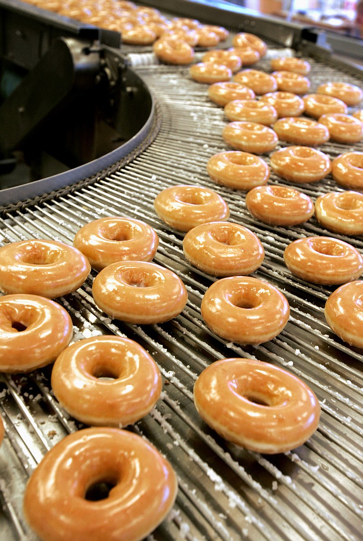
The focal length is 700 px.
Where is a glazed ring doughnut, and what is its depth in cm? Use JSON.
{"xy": [256, 404], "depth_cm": 48.4}
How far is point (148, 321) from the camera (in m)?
0.567
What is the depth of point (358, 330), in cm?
57.3
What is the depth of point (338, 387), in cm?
54.6
